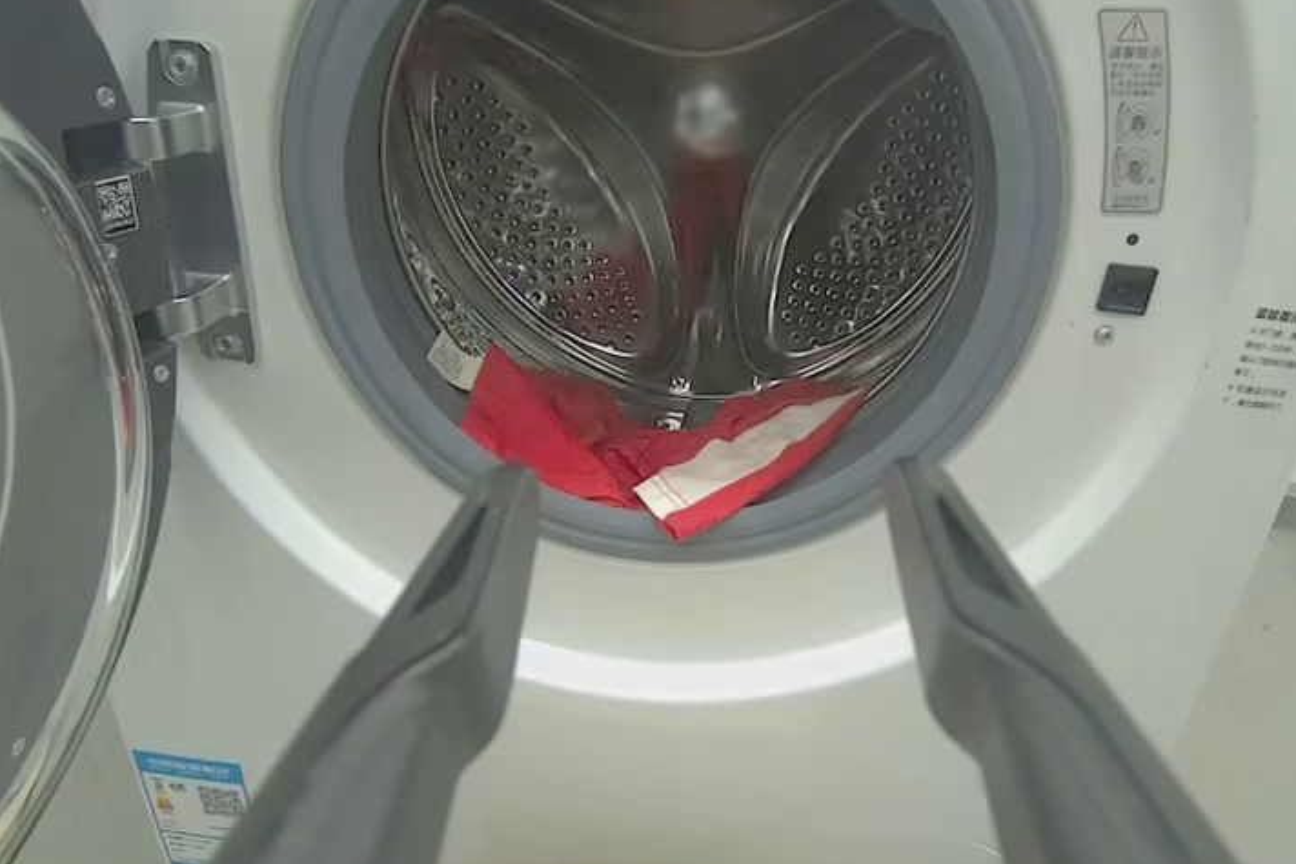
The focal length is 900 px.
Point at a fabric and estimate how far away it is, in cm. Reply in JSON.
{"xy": [545, 417], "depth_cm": 41.7}
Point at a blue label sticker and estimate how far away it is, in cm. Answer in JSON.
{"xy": [197, 799], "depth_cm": 46.8}
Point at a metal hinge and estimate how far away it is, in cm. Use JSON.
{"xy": [150, 159], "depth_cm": 32.2}
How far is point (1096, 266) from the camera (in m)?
0.342
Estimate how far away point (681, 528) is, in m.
0.390
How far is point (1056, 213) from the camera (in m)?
0.334
